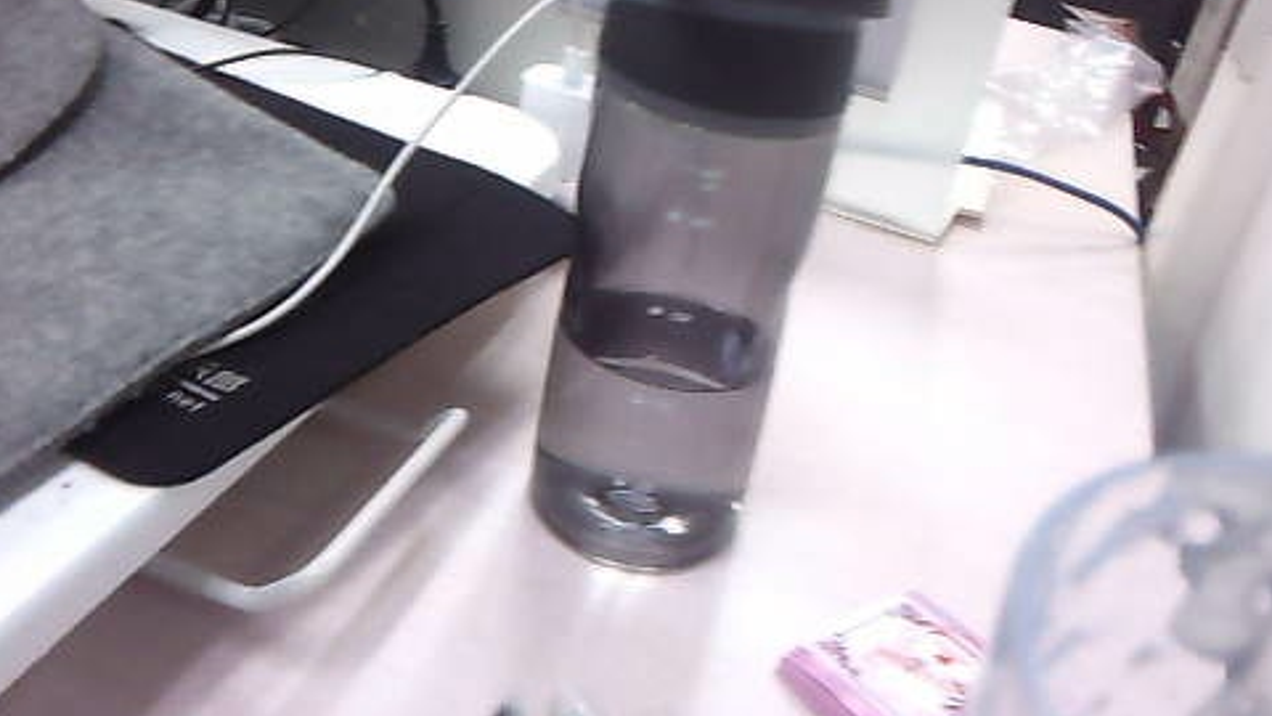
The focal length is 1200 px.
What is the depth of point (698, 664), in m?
0.341
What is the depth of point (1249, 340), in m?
0.533
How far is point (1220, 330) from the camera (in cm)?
58.9
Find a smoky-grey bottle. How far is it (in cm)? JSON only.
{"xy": [735, 17], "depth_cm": 29.5}
